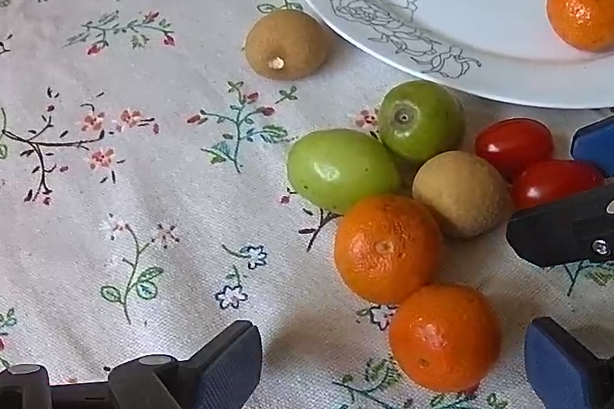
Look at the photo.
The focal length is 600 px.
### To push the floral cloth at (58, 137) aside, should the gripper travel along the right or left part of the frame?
Left.

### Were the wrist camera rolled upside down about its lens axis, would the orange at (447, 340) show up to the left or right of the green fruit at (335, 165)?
Left.

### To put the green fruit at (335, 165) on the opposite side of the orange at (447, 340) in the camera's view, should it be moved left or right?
Right.

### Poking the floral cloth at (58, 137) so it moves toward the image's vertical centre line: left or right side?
Left.

